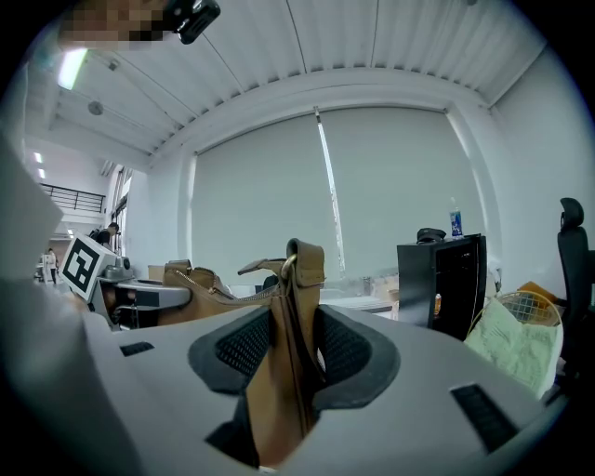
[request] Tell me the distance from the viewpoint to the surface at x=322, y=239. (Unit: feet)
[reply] 4.1 feet
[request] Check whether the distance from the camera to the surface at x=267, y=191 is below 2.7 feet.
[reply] no
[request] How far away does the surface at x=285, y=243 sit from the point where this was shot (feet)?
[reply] 4.3 feet
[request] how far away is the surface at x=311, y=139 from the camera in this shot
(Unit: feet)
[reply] 4.3 feet
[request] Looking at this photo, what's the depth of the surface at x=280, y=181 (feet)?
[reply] 4.4 feet
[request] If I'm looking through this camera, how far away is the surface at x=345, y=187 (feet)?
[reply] 4.0 feet
